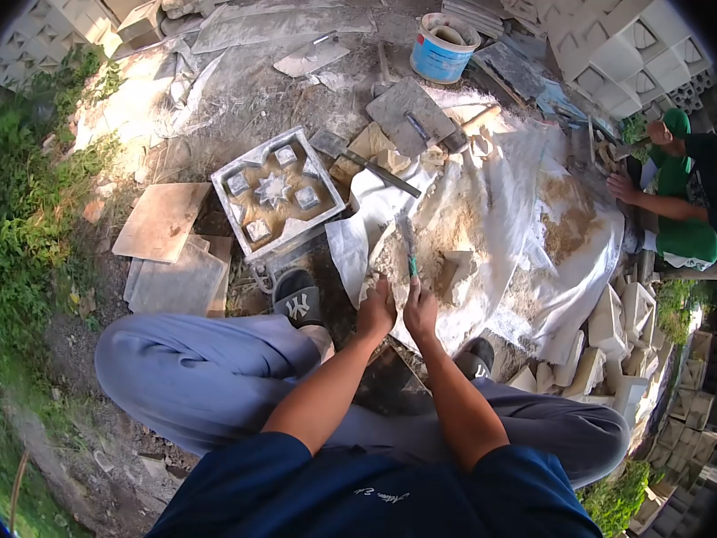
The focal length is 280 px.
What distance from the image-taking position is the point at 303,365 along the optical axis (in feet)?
1.616

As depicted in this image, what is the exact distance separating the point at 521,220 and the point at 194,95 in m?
1.080

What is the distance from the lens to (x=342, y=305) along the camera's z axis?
66.7 cm

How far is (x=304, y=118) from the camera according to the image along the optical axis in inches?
27.33

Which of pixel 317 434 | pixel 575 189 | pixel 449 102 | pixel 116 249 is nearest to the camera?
pixel 317 434

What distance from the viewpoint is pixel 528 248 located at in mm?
691

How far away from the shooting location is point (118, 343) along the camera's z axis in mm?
230

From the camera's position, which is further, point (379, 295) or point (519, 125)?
point (519, 125)

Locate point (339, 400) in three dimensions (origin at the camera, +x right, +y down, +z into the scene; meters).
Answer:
(-0.028, 0.192, 0.372)

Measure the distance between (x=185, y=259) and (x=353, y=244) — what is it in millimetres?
419

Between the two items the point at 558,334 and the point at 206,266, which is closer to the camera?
the point at 206,266

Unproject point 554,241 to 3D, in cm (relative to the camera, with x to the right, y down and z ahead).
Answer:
(61.1, -9.1, 70.2)

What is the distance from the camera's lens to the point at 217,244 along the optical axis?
0.638m

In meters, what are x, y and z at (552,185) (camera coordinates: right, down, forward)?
(0.641, -0.281, 0.718)

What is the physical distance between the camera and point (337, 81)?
704 millimetres

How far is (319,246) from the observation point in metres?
0.671

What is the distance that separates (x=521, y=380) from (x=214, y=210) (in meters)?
1.002

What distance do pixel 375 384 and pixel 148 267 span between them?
64.5 cm

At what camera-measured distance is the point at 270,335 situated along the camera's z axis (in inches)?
18.55

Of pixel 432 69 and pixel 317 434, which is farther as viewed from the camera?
pixel 432 69

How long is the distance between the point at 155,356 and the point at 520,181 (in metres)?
0.927

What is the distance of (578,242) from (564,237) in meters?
0.069

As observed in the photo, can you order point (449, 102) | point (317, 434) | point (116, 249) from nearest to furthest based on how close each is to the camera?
1. point (317, 434)
2. point (116, 249)
3. point (449, 102)
